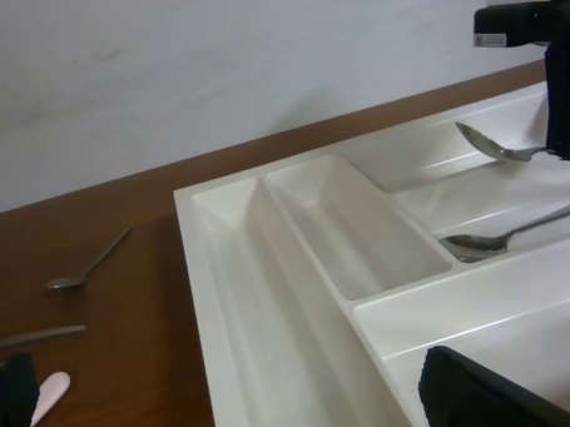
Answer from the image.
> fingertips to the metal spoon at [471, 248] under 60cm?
Yes
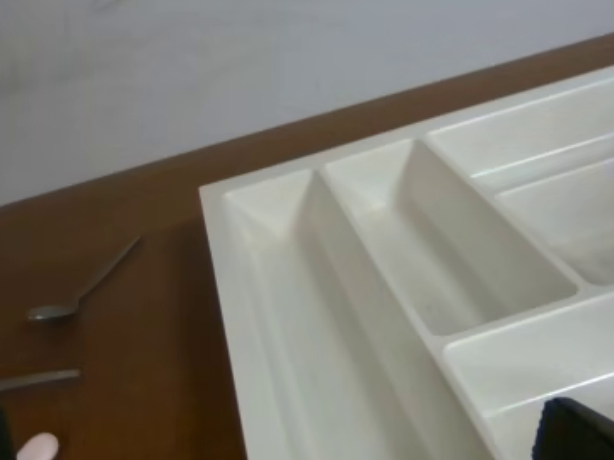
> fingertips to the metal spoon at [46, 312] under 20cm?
No
